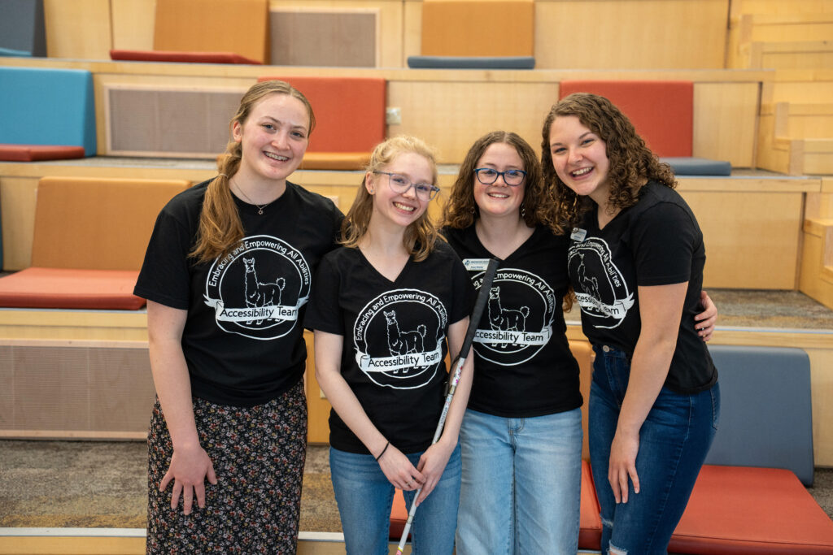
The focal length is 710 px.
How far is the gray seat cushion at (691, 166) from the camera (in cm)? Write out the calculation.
Endpoints: (661, 161), (729, 162)
Physical size ≈ 26.3 cm
Size in the image = sqrt((729 - 661)^2 + (162 - 161)^2) = 68 px
Depth = focal length * physical size / size in the image = 710 * 26.3 / 68 = 274.6 cm
